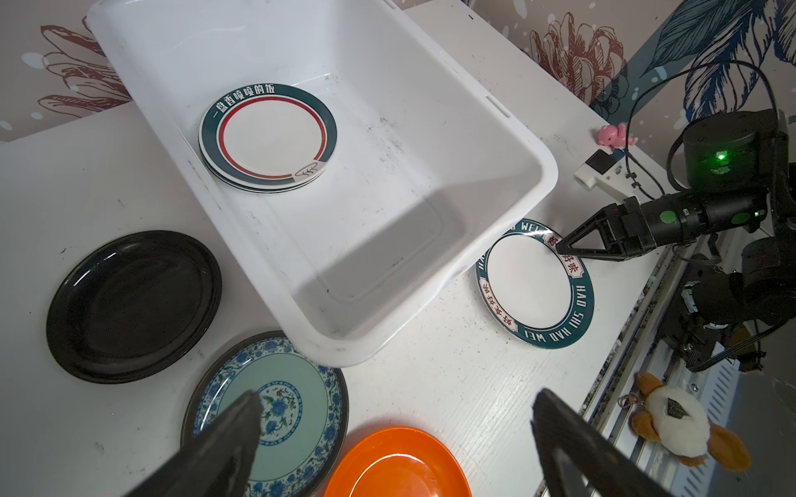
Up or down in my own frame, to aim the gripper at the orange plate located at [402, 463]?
down

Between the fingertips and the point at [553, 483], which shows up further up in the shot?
the fingertips

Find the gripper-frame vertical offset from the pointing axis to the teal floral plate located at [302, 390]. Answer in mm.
178 millimeters down

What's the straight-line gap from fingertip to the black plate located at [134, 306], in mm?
343 millimeters

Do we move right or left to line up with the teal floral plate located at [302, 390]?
left

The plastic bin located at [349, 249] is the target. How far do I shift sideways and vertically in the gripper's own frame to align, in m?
0.058 meters left / 0.088 meters down

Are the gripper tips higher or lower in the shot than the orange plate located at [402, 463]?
higher

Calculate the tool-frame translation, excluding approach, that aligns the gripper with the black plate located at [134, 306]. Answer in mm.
275 millimeters left / 102 millimeters down

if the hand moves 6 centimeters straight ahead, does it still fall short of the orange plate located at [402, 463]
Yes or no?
yes

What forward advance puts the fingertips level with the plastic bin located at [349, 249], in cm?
27.0 centimeters

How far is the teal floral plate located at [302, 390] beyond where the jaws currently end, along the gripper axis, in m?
0.140 meters

